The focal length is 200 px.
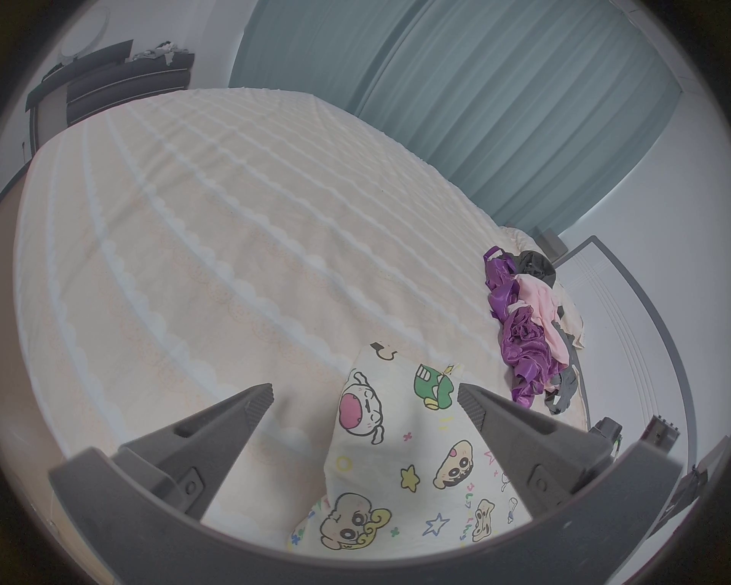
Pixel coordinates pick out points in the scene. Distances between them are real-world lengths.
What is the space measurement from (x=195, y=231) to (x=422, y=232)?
383 millimetres

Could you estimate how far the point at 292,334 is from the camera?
0.545 feet

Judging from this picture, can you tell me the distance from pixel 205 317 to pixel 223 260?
62 mm

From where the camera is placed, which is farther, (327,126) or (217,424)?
(327,126)

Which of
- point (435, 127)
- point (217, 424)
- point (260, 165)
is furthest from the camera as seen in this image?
point (435, 127)

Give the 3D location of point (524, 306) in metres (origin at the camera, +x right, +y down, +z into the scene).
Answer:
(0.339, 0.029, 0.349)

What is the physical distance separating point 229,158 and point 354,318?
1.097 ft

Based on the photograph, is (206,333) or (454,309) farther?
(454,309)

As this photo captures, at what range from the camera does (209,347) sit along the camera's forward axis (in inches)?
4.98

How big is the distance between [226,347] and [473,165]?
154.3cm

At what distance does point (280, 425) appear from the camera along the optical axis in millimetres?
124

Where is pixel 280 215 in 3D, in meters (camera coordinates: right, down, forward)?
(-0.108, -0.100, 0.234)

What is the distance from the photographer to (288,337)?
164 mm

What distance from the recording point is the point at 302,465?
0.371 ft

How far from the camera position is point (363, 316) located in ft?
0.702

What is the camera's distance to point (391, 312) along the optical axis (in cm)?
23.6

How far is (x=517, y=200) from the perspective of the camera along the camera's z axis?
43.90 inches

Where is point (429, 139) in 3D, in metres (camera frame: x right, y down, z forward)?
(0.435, -1.027, 1.078)

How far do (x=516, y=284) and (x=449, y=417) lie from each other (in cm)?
37.0

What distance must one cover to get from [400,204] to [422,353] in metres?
0.339

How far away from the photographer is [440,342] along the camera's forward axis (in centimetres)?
24.9

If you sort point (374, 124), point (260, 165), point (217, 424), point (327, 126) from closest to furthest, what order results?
point (217, 424) < point (260, 165) < point (327, 126) < point (374, 124)

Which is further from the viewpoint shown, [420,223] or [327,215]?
[420,223]
